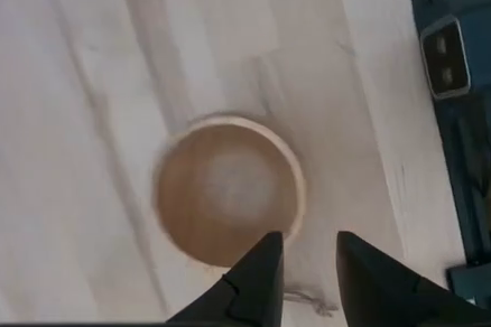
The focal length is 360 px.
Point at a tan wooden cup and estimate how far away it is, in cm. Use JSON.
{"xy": [230, 192], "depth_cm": 26.2}
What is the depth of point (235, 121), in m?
0.193
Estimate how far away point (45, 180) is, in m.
0.262
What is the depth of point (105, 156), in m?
0.259
